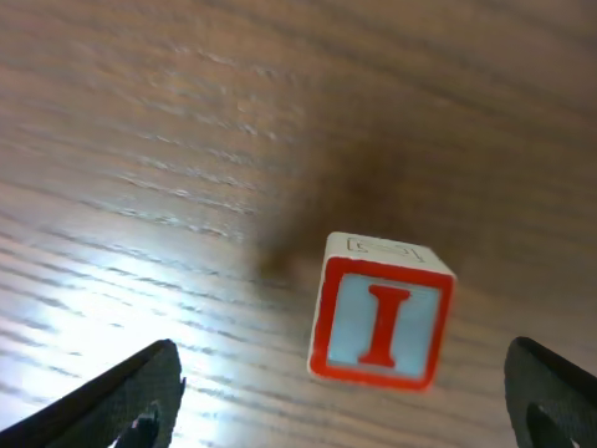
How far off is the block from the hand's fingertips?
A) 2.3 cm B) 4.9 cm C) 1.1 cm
A)
